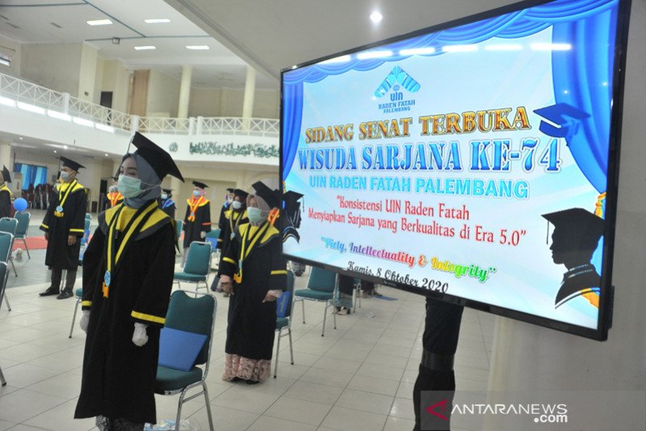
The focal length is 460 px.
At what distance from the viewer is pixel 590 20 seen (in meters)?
1.42

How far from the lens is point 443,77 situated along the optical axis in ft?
5.98

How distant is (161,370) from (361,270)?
1.53 m

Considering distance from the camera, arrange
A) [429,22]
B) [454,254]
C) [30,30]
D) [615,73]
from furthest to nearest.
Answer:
[30,30] → [429,22] → [454,254] → [615,73]

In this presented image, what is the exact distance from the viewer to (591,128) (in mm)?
1414

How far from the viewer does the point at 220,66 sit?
22531 mm

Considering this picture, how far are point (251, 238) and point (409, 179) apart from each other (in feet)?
8.10

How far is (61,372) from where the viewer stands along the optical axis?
395cm

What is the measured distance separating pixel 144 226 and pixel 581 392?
7.81 ft

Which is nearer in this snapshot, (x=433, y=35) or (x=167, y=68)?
(x=433, y=35)

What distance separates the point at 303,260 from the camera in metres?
2.50

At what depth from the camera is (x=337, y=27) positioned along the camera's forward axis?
527 centimetres

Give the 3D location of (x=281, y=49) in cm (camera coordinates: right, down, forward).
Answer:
(-56, -223, 618)

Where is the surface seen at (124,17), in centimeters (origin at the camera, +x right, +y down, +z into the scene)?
(-754, -752, 1747)

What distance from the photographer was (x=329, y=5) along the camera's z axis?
4.68 metres

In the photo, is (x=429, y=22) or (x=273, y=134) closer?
(x=429, y=22)

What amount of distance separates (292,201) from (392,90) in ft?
2.91

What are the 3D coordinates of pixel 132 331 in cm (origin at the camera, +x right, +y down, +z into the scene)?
(-110, 67, 265)

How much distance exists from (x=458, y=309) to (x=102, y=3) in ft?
60.1

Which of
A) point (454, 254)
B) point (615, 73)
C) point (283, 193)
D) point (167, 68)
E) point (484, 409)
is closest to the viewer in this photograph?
point (615, 73)

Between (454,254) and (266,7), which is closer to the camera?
(454,254)

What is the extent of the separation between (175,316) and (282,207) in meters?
1.16

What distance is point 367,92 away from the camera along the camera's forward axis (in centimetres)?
213
